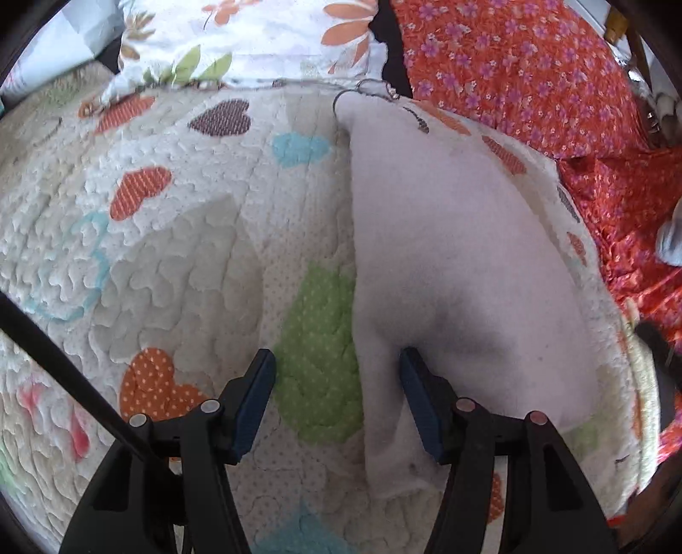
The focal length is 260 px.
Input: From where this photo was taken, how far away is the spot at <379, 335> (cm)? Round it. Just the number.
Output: 12
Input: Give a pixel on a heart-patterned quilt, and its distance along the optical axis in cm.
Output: <170, 264>, 14 centimetres
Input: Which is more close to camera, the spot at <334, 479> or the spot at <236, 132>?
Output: spot at <334, 479>
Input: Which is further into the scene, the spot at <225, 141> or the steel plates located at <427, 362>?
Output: no steel plates visible
